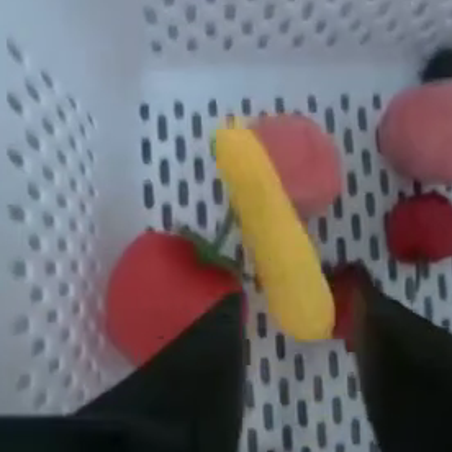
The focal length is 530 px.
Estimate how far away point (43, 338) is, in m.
0.113
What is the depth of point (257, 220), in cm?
13.4
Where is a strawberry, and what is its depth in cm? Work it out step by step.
Position in the image: (167, 285)
Edges: (107, 325), (200, 255)
Apparent size = √((200 − 107)² + (325 − 255)²) = 116 px
Actual size ≈ 3.1 cm
Depth = focal length × actual size ÷ apparent size = 530 × 3.1 ÷ 116 = 14.2 cm
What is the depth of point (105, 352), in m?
0.146
